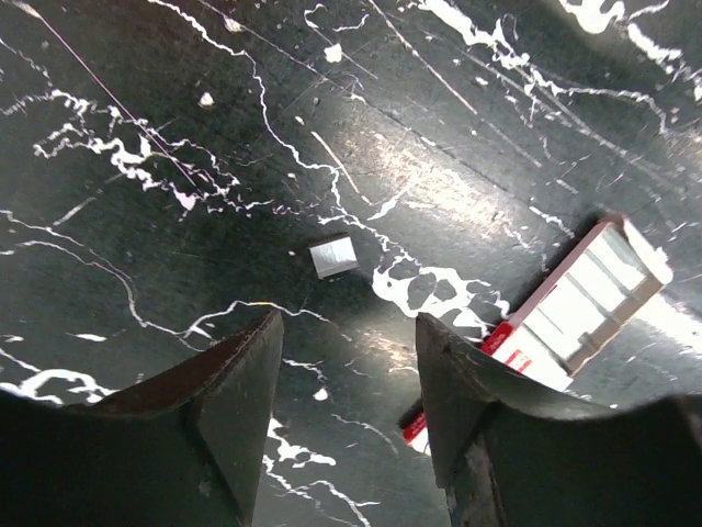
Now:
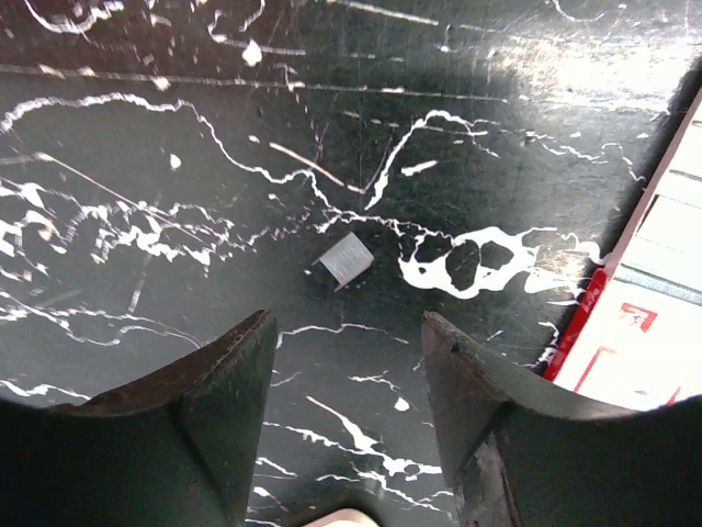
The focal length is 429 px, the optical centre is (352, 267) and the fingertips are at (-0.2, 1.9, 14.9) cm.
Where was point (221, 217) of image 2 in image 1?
[228, 172]
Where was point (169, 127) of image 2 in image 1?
[217, 66]
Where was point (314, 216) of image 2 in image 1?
[321, 208]
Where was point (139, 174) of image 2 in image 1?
[157, 91]
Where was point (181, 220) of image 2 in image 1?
[181, 155]
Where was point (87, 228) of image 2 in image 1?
[45, 112]
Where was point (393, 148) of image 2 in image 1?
[410, 182]
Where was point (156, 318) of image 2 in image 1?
[87, 243]
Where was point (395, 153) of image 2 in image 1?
[410, 186]
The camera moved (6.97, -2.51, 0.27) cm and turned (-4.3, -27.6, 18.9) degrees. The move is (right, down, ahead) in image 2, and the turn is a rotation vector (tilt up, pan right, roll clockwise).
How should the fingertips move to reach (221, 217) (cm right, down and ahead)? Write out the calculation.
In image 1: (228, 172)
Lens distortion: small
With the camera's turn undone = (228, 172) rotated by (4.3, 27.6, -18.9) degrees = (406, 153)
Parallax in x = 406 - 221 = 185 px
Pixels from centre = 406 - 352 = 54 px
Depth = (focal length · move right - pixels from centre · move ahead) / parallax = (429 · 6.97 - 54 · 0.27) / 185 = (2990.13 - 14.58) / 185 = 2975.55 / 185 = 16.1 cm
Right of the camera = (x - centre x) · depth / focal length = (221 - 352) · 16.1 / 429 = -4.9 cm
Down from the camera = (y - centre y) · depth / focal length = (217 - 267) · 16.1 / 429 = -1.9 cm
From the fingertips = (right, down, depth) - fingertips = (-4.9, -1.9, 16.1) - (-0.2, 1.9, 14.9) = (-4.7, -3.8, 1.2) cm
Would the fingertips close on that exact spot? no
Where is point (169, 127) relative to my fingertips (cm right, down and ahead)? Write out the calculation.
In image 1: (217, 66)
Lens distortion: small
With the camera's turn undone = (217, 66) rotated by (4.3, 27.6, -18.9) degrees = (363, 60)
Parallax in x = 363 - 169 = 194 px
Pixels from centre = 363 - 352 = 11 px
Depth = (focal length · move right - pixels from centre · move ahead) / parallax = (429 · 6.97 - 11 · 0.27) / 194 = (2990.13 - 2.97) / 194 = 2987.16 / 194 = 15.4 cm
Right of the camera = (x - centre x) · depth / focal length = (169 - 352) · 15.4 / 429 = -6.6 cm
Down from the camera = (y - centre y) · depth / focal length = (127 - 267) · 15.4 / 429 = -5.0 cm
From the fingertips = (right, down, depth) - fingertips = (-6.6, -5.0, 15.4) - (-0.2, 1.9, 14.9) = (-6.4, -6.9, 0.5) cm
Would the fingertips close on that exact spot? no
